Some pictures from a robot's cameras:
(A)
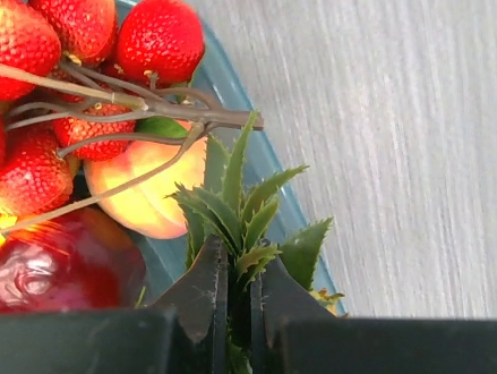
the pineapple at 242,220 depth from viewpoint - 137 mm
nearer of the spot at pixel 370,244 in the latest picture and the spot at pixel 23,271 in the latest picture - The spot at pixel 23,271 in the latest picture
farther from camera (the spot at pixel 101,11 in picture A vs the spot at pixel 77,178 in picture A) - The spot at pixel 77,178 in picture A
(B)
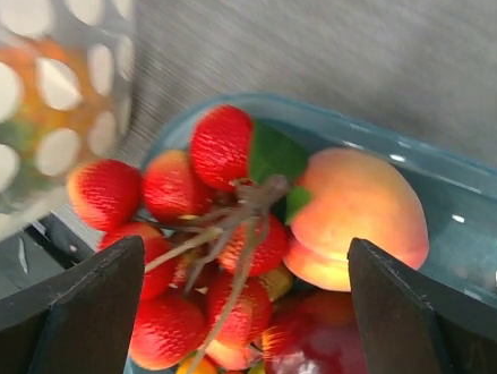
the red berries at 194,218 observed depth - 207 mm
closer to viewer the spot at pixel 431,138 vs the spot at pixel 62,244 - The spot at pixel 431,138
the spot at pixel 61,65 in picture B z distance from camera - 240 mm
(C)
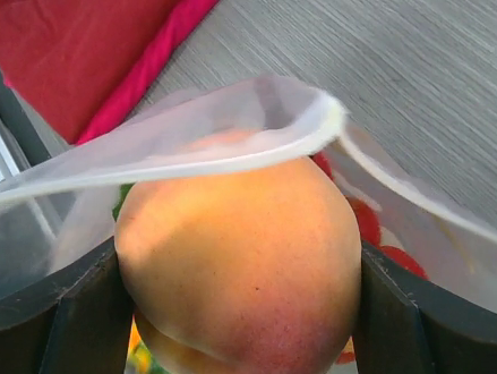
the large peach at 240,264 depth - 101 mm
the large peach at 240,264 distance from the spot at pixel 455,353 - 48 mm
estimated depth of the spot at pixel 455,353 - 70 mm
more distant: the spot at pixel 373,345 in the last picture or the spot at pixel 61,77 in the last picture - The spot at pixel 61,77 in the last picture
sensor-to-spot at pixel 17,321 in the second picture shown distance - 75 mm
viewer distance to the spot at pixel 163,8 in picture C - 385 mm
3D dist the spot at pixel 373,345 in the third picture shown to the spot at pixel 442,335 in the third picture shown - 47 mm
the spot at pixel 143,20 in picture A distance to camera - 185 mm
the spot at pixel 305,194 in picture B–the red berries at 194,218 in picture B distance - 55 mm
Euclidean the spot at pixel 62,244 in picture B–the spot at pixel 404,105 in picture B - 337 mm
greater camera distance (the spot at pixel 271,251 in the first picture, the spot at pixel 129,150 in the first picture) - The spot at pixel 129,150 in the first picture
